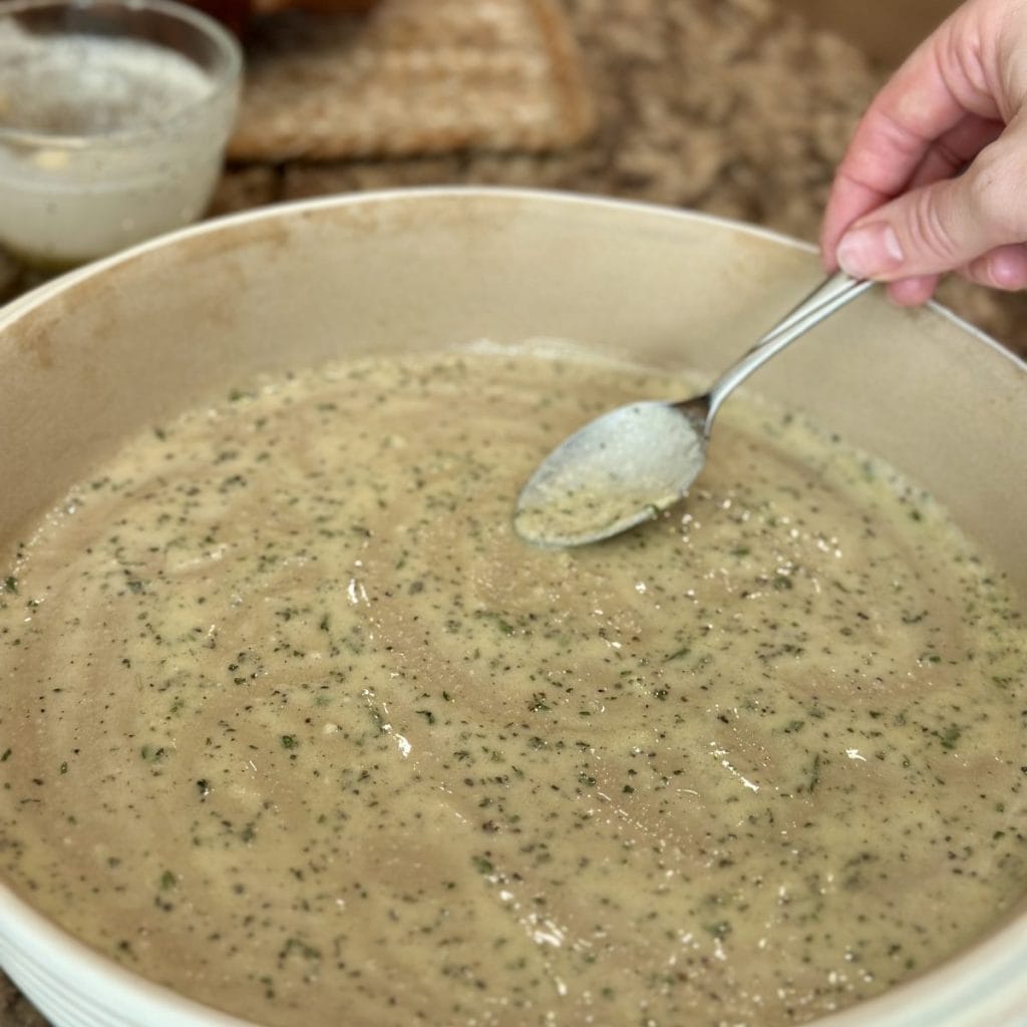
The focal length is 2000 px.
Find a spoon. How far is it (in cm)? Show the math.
Position in the image: (649, 446)
Edge pixels: (526, 540), (862, 281)
Size in the image = √((862 − 526)² + (540 − 281)²) = 424 px
Physical size ≈ 11.0 cm
Distance = focal length × physical size ÷ size in the image = 2000 × 11.0 ÷ 424 = 51.9 cm
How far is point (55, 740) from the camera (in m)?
0.450
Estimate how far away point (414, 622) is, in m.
0.480
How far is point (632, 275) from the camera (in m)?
0.556
